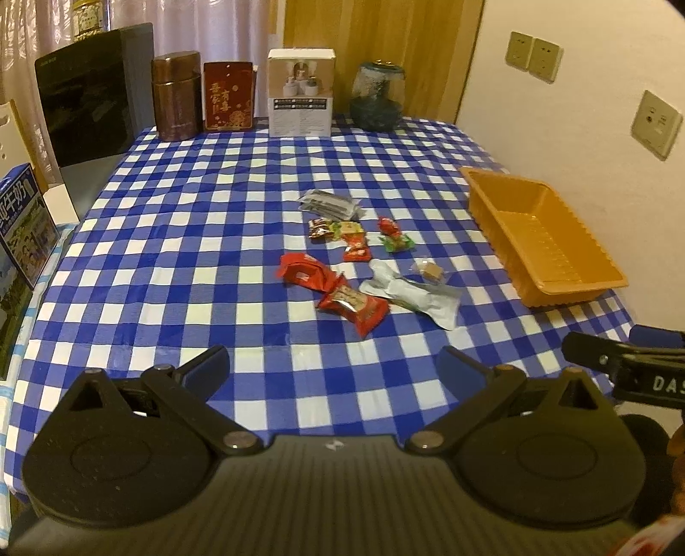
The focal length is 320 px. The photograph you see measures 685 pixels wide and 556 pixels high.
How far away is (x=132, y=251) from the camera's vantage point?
37.2 centimetres

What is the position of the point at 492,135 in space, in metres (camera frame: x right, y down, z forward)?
(0.415, -0.349, 0.703)

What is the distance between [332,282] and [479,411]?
0.300 m

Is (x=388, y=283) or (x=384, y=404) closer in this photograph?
(x=384, y=404)

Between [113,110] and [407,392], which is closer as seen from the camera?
[407,392]

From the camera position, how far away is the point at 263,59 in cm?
129.0

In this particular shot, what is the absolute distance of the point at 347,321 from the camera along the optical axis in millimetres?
338

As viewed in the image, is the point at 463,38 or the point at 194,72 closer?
the point at 194,72

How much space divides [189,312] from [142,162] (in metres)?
0.413

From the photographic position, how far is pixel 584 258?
411 millimetres

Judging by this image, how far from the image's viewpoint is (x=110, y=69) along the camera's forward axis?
1.887ft

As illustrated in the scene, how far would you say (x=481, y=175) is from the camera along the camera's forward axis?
1.597 ft

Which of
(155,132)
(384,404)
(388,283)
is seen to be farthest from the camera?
(155,132)

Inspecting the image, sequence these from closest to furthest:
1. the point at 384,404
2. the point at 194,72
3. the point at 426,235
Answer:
the point at 384,404
the point at 426,235
the point at 194,72

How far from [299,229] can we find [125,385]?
1.238ft

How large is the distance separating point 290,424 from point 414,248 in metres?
0.282

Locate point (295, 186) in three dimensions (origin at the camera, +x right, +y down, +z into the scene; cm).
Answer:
(-6.2, -13.8, 51.6)

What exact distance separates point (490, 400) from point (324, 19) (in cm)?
80.8

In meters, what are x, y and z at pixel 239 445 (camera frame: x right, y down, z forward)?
(-0.020, 0.037, 0.058)

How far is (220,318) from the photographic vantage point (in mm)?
323

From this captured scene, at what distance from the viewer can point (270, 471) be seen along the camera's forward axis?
0.050 m

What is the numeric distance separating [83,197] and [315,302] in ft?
3.197

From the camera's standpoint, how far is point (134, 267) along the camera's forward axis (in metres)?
0.355
